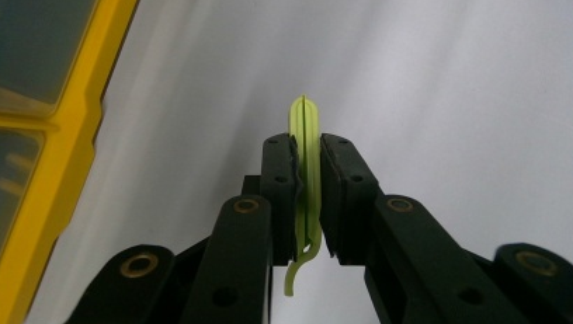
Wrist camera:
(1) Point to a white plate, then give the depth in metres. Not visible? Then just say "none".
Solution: none
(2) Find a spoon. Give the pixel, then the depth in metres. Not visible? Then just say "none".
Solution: none
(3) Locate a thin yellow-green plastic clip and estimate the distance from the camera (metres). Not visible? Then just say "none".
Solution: (308, 176), 0.096 m
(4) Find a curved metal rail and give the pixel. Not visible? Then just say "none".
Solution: none
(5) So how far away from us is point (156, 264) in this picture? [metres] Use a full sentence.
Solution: Measured from the camera, point (156, 264) is 0.058 m away.
